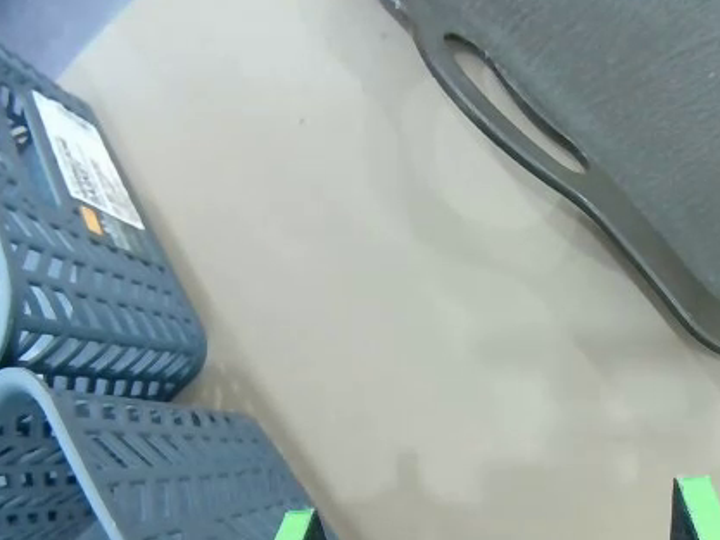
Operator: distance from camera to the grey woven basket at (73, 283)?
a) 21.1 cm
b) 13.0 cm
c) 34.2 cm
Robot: a
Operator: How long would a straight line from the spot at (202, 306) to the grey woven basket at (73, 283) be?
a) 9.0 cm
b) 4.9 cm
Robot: a
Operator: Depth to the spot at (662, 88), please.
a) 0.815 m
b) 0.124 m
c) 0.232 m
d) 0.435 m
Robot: c
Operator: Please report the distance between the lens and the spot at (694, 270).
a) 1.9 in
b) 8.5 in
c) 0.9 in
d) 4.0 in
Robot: b
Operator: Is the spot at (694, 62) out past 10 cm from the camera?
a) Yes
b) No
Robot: a
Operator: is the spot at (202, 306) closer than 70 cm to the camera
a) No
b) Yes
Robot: b
